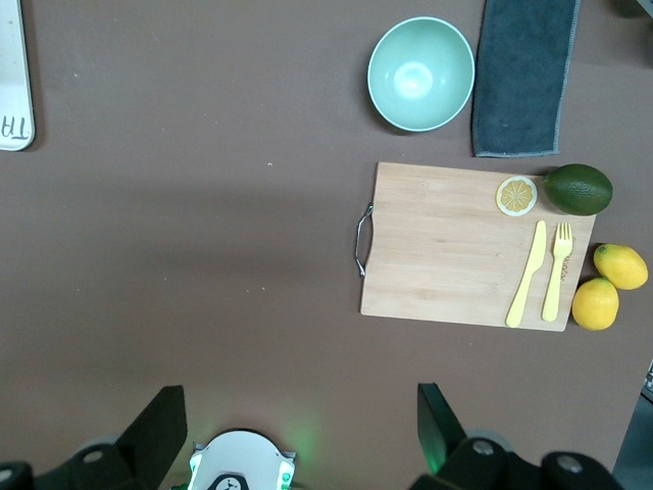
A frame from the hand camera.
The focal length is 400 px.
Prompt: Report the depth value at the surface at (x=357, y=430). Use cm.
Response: 69.2 cm.

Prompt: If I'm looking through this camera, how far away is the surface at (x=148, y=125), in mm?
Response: 559 mm.

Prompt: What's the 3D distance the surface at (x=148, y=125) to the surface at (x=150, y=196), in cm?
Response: 10.3 cm.

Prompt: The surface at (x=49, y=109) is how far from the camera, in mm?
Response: 555 mm.

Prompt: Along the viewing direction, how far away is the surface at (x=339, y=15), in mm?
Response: 519 mm.

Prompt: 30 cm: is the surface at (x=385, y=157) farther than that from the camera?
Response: Yes.

